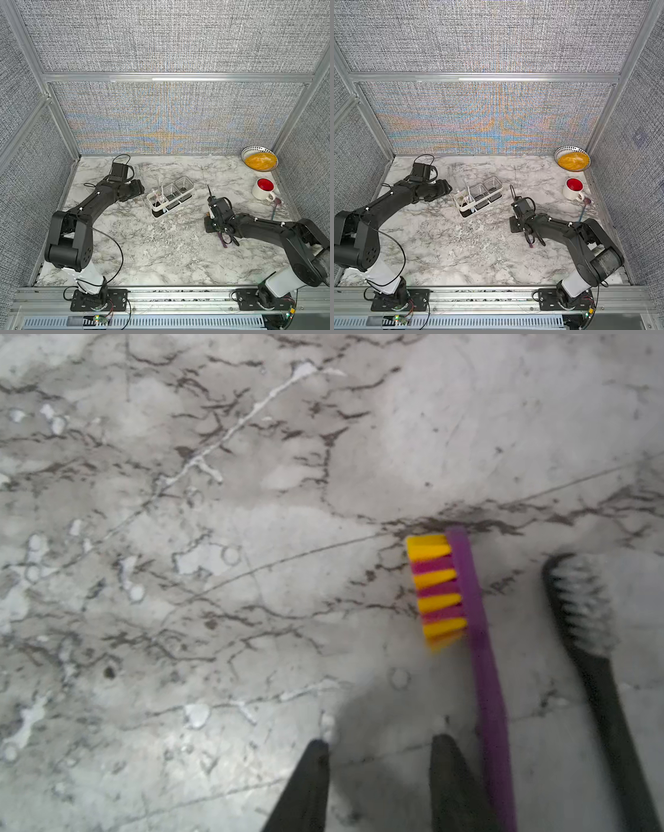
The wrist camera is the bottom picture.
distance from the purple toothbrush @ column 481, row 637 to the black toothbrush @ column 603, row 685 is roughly 2.9 centimeters
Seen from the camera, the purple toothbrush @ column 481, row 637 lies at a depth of 9.0 centimeters.
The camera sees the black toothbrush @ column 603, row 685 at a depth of 8.6 centimeters.
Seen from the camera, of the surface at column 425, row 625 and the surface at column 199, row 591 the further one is the surface at column 199, row 591.
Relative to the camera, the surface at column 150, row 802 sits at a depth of 11.7 centimeters.
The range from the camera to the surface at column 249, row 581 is 10.9 centimeters.
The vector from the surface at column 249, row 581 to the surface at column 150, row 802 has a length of 6.0 centimeters.
